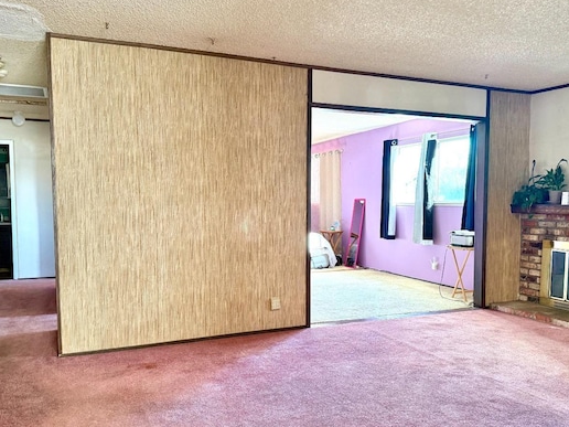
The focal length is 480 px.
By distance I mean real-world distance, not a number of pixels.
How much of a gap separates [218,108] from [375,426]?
270 centimetres

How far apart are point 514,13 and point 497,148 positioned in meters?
2.33

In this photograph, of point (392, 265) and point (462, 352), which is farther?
point (392, 265)

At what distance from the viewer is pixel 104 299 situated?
12.0ft

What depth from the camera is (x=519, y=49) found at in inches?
156

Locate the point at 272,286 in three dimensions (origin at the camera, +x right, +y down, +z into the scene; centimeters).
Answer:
(-10, 65, 423)

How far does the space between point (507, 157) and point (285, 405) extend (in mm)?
4030

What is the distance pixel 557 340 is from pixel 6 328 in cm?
493

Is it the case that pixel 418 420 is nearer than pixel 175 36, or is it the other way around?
pixel 418 420

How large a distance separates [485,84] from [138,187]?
12.2 feet

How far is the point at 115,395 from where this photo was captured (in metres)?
2.82

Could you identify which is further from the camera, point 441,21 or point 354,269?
point 354,269

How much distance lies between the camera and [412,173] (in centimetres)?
748

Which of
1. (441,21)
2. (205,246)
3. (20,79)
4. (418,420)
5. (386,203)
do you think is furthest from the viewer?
(386,203)

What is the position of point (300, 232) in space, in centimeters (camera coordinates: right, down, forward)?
(15, 17, 434)

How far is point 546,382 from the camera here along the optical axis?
120 inches

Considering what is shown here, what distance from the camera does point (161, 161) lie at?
3.81 meters

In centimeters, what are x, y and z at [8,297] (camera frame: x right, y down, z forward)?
(-341, 104, 583)

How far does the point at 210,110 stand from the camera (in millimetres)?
3955

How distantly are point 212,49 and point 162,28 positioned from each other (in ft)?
1.73

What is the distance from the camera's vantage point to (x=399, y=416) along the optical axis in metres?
2.55

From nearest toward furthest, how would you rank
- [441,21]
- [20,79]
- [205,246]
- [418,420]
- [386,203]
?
[418,420], [441,21], [205,246], [20,79], [386,203]

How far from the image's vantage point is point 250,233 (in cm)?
413
